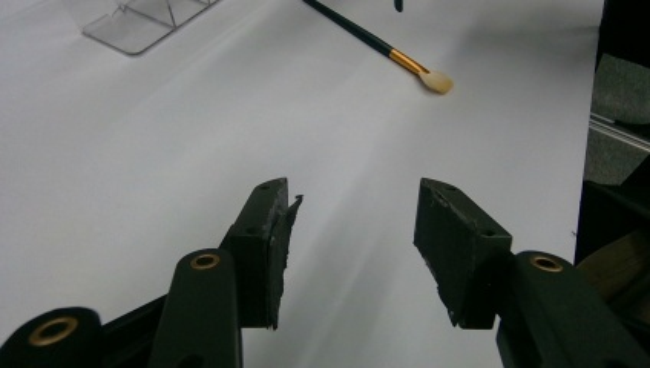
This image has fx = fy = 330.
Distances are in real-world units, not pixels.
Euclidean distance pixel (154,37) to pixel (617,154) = 137.9 centimeters
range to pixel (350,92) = 24.1 centimeters
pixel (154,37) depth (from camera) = 25.4 centimeters
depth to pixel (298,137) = 21.5 centimeters
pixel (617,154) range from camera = 109.1 centimeters
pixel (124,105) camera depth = 21.9 centimeters
